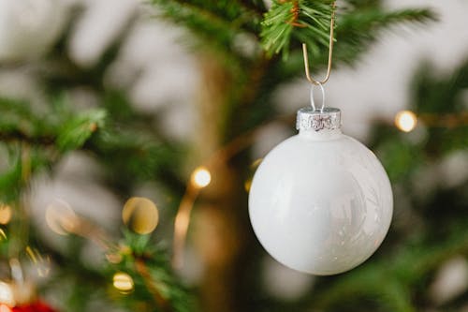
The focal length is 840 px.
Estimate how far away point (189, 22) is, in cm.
39.1
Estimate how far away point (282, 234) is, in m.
0.342
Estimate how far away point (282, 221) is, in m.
0.340
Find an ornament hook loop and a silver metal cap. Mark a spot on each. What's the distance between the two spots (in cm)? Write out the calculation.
Ornament hook loop: at (323, 97), depth ≈ 36.4 cm
Silver metal cap: at (318, 119), depth ≈ 35.1 cm
Offset in the image plane ≈ 1.0 cm
Depth offset = 36.4 - 35.1 = 1.3 cm
Straight-line distance = sqrt(offset in the image plane^2 + depth offset^2) = sqrt(1.0^2 + 1.3^2) = 1.6 cm
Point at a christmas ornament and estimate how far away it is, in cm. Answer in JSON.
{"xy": [320, 195], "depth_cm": 33.1}
